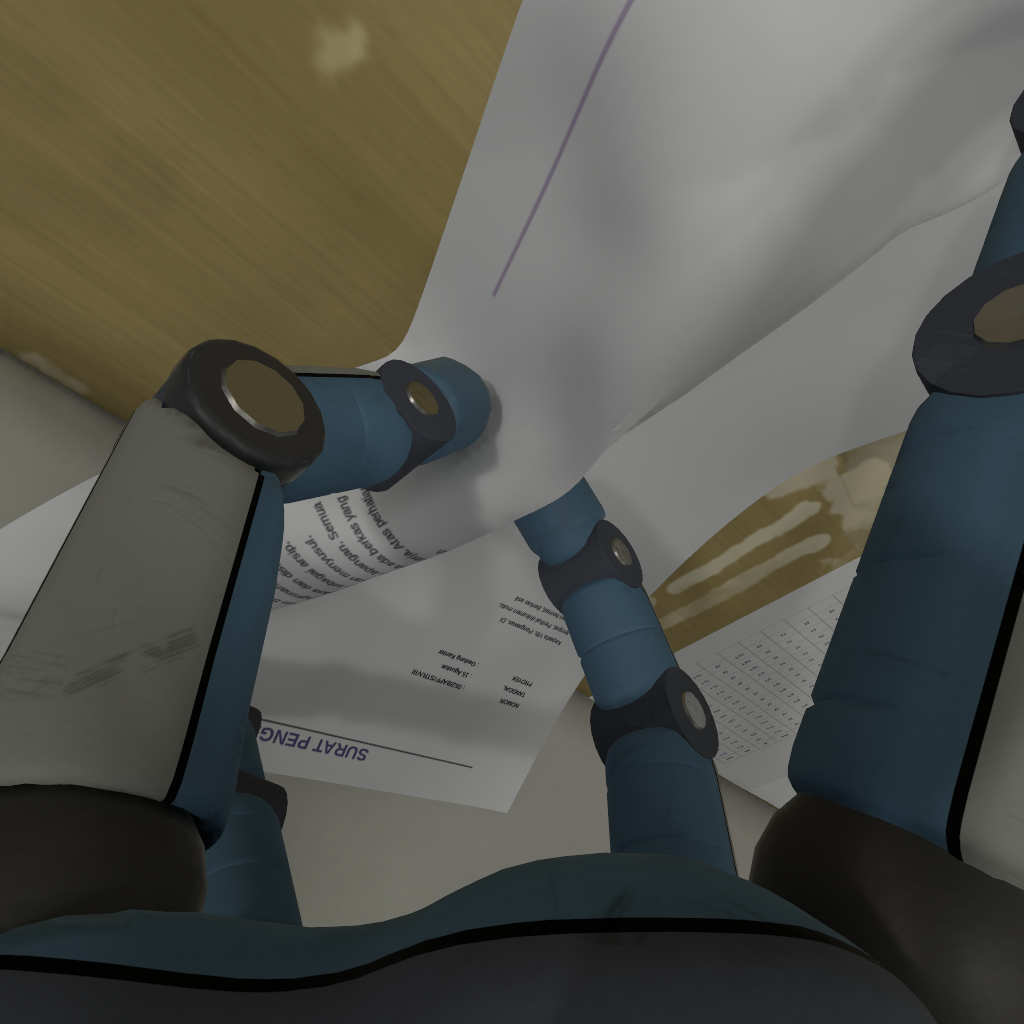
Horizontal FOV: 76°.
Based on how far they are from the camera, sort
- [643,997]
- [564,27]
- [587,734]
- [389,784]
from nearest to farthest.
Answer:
[643,997]
[564,27]
[389,784]
[587,734]

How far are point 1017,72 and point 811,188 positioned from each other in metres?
0.032

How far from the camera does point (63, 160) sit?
229mm

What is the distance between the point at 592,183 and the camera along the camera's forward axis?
0.332 feet

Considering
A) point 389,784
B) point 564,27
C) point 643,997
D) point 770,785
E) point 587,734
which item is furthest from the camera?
point 770,785

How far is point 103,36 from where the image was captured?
0.205 meters

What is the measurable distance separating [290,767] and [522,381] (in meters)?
0.152

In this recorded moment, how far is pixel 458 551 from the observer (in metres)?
0.204

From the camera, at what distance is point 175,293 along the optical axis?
262 mm

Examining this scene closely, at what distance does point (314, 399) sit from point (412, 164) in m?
0.184

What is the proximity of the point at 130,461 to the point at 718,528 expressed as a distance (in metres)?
0.217

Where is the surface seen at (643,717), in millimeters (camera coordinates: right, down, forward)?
(24, 37, 118)

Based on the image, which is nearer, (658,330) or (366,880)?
(658,330)

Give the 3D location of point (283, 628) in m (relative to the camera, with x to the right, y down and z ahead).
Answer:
(-0.070, 0.036, 0.199)

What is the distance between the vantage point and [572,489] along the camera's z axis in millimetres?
135

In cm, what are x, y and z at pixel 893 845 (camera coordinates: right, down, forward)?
(2.5, 2.2, 4.2)

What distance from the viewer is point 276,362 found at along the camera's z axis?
0.080 m

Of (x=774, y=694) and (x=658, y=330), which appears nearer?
(x=658, y=330)

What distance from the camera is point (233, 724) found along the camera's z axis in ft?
0.176

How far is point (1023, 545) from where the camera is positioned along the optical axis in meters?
0.047

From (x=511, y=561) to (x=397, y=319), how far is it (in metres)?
0.120

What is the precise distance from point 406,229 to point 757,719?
420 millimetres
